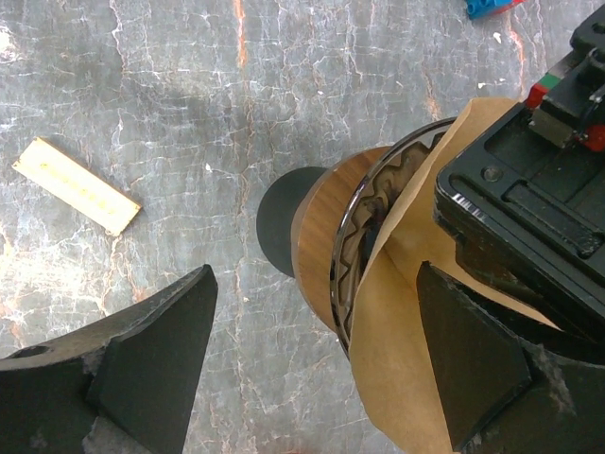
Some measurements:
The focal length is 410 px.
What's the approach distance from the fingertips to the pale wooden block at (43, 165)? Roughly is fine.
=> about 11cm
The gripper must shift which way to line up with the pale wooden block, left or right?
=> left
